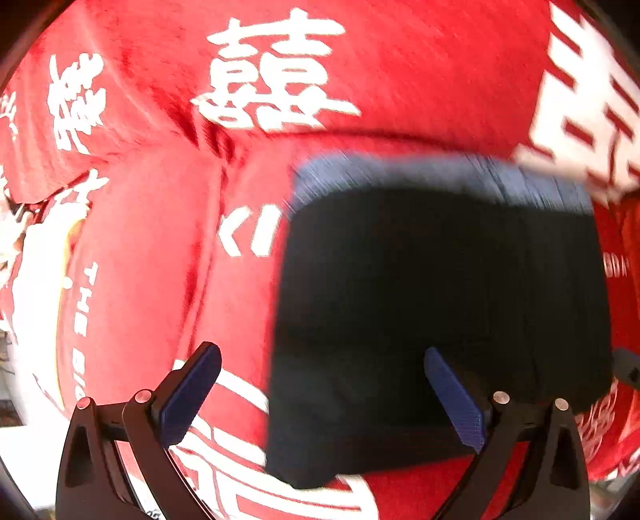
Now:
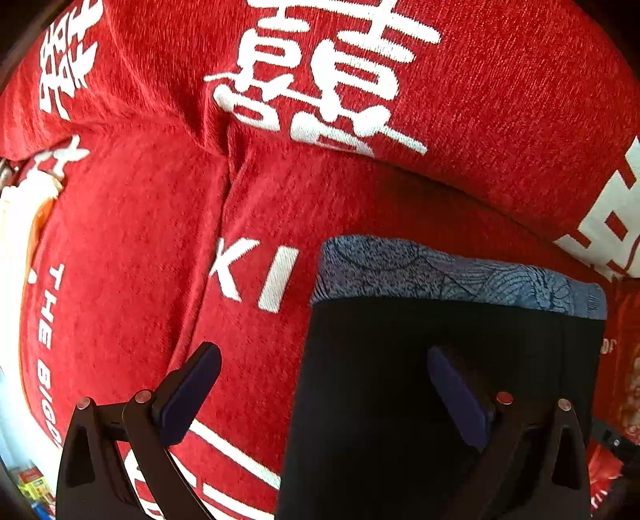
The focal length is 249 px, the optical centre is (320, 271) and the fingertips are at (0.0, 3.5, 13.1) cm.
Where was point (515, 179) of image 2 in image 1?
[438, 105]
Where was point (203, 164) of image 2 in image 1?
[203, 166]
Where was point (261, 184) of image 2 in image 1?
[248, 169]
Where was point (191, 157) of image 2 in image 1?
[193, 163]
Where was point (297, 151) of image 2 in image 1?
[272, 140]
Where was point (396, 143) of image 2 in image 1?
[336, 113]
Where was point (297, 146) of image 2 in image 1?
[270, 136]
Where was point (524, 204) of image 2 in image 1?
[458, 127]
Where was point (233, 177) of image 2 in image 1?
[228, 170]
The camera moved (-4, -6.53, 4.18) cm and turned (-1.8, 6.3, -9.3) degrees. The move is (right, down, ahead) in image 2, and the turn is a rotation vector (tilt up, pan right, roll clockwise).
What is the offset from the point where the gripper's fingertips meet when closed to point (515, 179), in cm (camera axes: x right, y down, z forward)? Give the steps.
In image 1: (438, 105)
Lens distortion: too large to triangulate
Estimated depth ≈ 15.5 cm
Right of the camera ≈ 16.9 cm
Down from the camera ≈ -8.1 cm
From the fingertips = (right, down, depth) - fingertips = (16.9, -8.1, 15.5) - (0.0, 3.5, 13.1) = (16.9, -11.6, 2.4) cm
Would closing now pinch that exact spot? no
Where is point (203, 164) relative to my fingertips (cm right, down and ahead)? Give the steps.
In image 1: (203, 166)
Lens distortion: too large to triangulate
Estimated depth ≈ 23.2 cm
Right of the camera ≈ -12.9 cm
Down from the camera ≈ -11.8 cm
From the fingertips = (right, down, depth) - fingertips = (-12.9, -11.8, 23.2) - (0.0, 3.5, 13.1) = (-12.9, -15.3, 10.1) cm
Would closing now pinch that exact spot? no
